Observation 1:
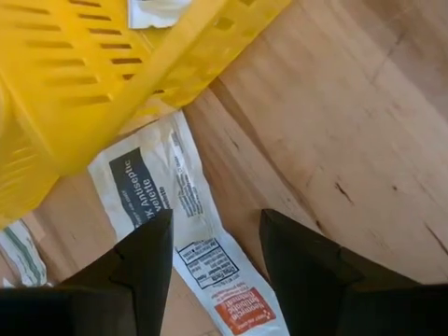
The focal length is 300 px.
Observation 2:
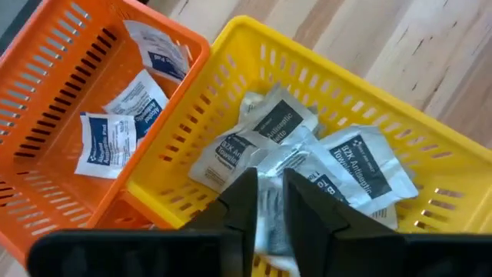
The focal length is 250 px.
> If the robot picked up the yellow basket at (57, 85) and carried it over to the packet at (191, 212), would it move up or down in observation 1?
down
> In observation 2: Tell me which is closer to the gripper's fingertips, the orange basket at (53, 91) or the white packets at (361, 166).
white packets
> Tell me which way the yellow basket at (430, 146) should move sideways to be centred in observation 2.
left
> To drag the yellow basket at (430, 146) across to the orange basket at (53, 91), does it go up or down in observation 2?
up
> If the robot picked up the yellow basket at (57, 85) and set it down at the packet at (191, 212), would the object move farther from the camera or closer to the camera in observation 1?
farther
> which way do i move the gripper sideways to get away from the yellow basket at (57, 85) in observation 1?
right
